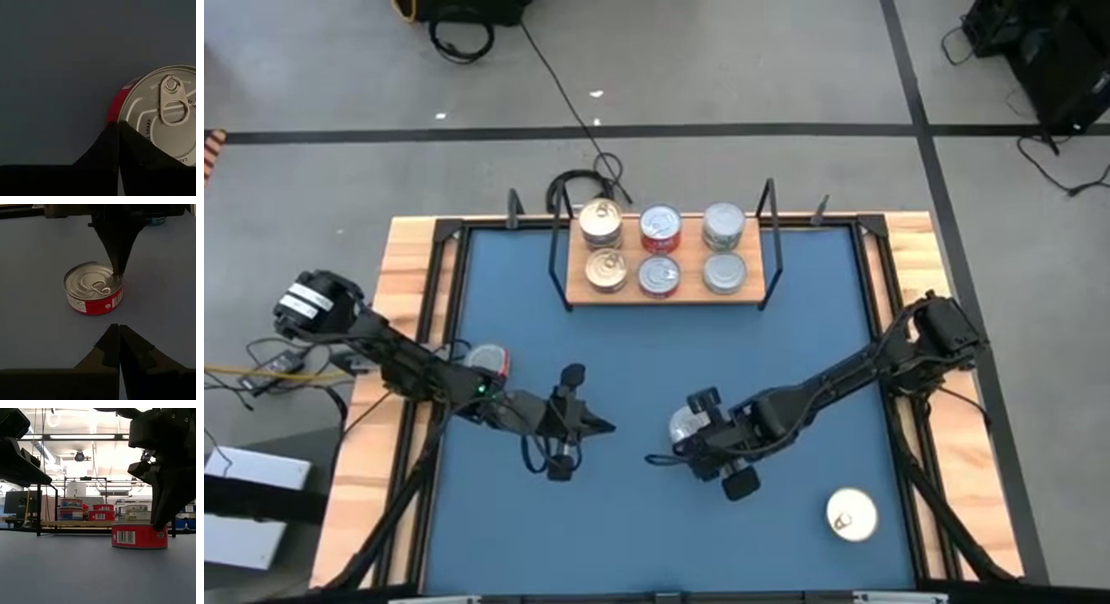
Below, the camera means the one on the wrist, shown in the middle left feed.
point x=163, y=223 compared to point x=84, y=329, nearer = Point x=84, y=329
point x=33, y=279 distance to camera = 12 in
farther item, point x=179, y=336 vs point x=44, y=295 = Point x=44, y=295
